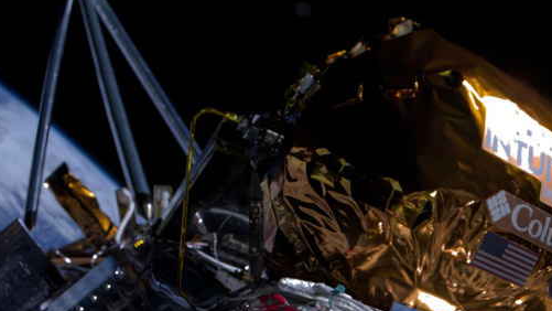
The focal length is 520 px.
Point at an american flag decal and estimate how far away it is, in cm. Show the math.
Position in the image: (505, 259)
Opposite edges: (479, 248), (532, 269)
Size in the image = sqrt((532 - 479)^2 + (269 - 248)^2) = 57 px
Real size ≈ 17.0 cm
Distance from the camera = focal length * real size / size in the image = 520 * 17.0 / 57 = 155.1 cm
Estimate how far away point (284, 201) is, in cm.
160.9
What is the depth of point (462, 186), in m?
1.50
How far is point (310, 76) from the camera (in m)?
1.69
